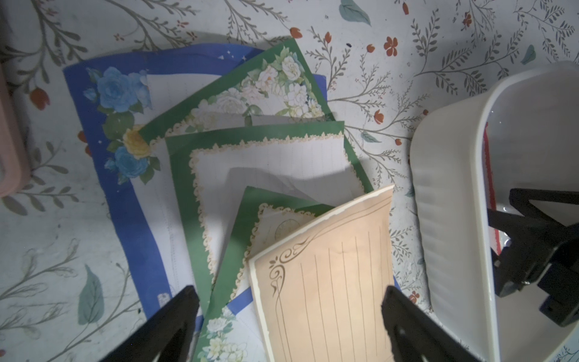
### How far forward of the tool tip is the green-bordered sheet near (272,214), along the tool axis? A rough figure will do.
0.05 m along the approach axis.

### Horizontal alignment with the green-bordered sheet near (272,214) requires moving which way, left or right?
Hmm, left.

